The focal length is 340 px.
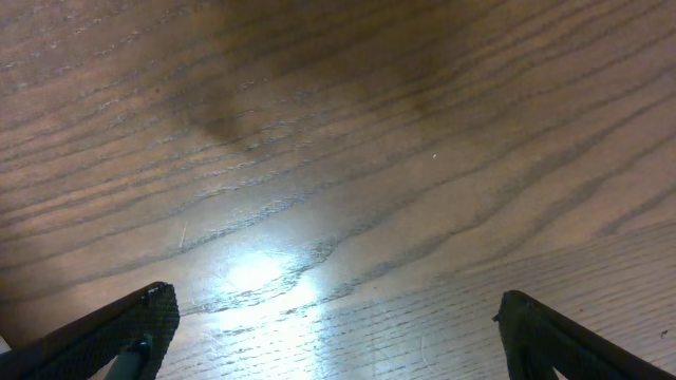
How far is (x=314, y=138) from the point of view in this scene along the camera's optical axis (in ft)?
0.47

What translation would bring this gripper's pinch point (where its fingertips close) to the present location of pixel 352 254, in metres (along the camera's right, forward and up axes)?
(0.008, 0.064, 0.004)

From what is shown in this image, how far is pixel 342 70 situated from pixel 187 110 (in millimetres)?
66

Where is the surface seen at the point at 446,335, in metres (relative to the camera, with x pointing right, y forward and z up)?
(0.056, 0.171, -0.074)

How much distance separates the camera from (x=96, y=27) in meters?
0.13

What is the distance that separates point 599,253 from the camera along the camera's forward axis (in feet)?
0.53

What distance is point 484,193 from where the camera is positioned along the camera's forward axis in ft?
0.50

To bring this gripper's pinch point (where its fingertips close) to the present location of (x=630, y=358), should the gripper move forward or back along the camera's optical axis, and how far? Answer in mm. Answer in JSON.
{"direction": "back", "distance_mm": 33}

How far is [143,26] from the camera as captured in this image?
13.2cm

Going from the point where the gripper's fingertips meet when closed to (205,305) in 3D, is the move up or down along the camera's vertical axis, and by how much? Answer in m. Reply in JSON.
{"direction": "down", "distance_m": 0.021}

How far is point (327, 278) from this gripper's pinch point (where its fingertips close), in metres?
0.07

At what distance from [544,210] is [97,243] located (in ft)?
0.67

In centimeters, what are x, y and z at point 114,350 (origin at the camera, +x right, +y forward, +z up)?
(-4.6, 7.1, -3.4)

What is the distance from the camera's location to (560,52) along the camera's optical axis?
0.456 feet

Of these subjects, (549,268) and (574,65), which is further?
(549,268)

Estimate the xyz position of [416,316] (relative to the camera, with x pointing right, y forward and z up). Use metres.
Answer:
(0.040, 0.168, -0.063)

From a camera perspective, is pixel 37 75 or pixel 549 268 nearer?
pixel 37 75

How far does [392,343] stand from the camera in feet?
0.56

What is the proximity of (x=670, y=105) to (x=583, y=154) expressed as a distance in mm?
40

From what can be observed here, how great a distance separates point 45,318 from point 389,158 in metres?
0.18

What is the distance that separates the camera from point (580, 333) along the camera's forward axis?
6.9 centimetres

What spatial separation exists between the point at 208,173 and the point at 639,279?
0.21 m

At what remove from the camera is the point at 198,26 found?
13.3cm

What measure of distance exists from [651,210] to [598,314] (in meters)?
0.06

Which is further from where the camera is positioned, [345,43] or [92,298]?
[92,298]
